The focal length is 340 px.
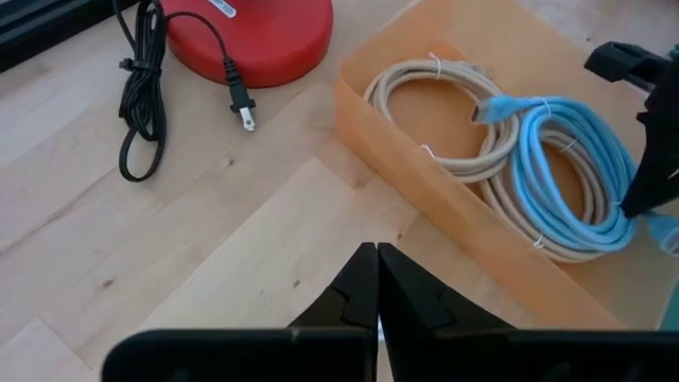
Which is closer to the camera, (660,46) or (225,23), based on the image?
(225,23)

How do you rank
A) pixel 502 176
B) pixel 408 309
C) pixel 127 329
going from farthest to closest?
pixel 502 176
pixel 127 329
pixel 408 309

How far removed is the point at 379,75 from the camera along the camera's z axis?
288 millimetres

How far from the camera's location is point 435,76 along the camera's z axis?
0.297 m

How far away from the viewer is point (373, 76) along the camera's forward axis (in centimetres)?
29.1

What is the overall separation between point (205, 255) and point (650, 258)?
362 mm

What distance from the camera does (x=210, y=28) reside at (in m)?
0.257

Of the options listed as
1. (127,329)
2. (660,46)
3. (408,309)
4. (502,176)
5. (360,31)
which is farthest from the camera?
(660,46)

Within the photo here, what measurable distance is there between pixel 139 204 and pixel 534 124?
0.295 meters

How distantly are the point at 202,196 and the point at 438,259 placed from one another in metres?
0.179

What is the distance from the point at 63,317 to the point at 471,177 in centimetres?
28.1

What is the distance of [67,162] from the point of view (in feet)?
0.764

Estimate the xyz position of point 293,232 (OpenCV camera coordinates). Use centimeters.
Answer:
(-3.5, 2.7, 24.5)

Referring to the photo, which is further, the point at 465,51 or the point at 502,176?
the point at 465,51

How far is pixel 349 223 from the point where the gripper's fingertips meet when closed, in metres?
0.147

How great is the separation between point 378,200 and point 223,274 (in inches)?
4.88

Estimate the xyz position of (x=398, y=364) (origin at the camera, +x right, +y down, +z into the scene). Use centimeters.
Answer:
(1.3, 4.0, 8.0)

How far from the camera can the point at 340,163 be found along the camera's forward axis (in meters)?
0.273

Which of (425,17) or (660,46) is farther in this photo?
(660,46)

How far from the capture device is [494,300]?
0.256m

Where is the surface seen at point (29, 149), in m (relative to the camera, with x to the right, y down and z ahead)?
(-0.214, -0.031, 0.232)

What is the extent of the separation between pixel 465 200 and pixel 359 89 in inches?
5.03

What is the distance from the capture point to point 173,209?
23.5 centimetres

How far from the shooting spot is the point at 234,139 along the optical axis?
10.37 inches

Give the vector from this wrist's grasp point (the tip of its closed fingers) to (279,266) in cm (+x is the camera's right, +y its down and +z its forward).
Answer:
(-5.3, 3.0, 12.5)

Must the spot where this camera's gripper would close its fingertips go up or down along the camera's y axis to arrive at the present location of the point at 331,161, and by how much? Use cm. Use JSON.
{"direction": "up", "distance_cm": 4.5}

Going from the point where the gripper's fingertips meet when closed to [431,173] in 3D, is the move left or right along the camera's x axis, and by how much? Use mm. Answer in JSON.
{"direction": "right", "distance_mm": 50}
